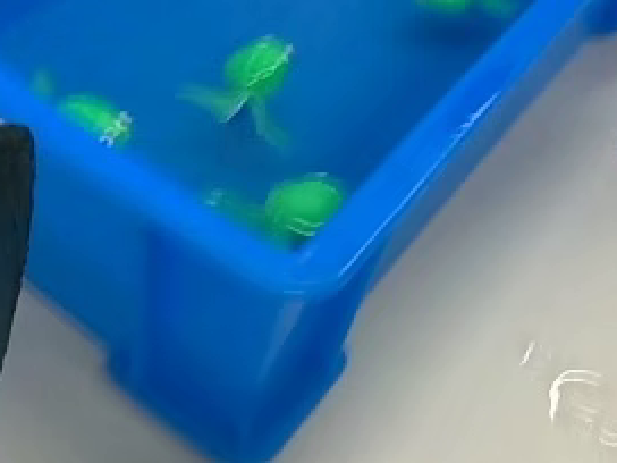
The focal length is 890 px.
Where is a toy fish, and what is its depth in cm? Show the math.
Position in the image: (255, 69)
Edges: (231, 118), (266, 36)
Size in pixels = sqrt((266 - 231)^2 + (118 - 36)^2) = 89 px
Real size ≈ 3.0 cm
Depth = focal length * real size / size in pixels = 890 * 3.0 / 89 = 30.0 cm
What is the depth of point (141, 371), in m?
0.215
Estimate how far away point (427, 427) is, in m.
0.237
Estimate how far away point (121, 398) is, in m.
0.225
